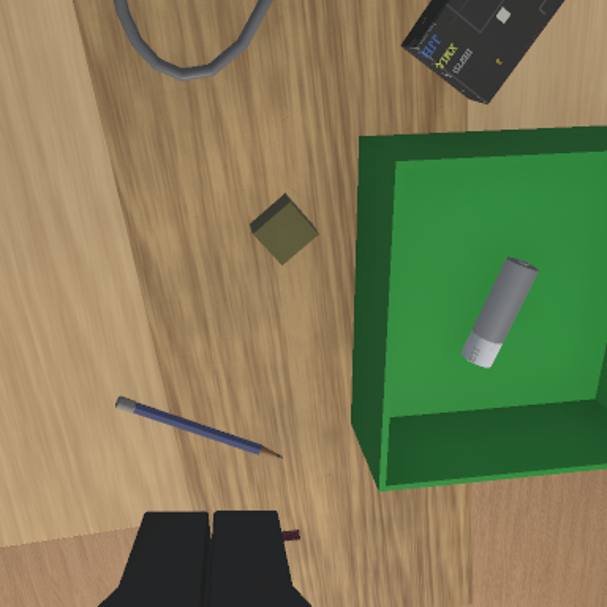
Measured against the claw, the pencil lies left.
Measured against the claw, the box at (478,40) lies right.
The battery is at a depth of 16.2 inches.
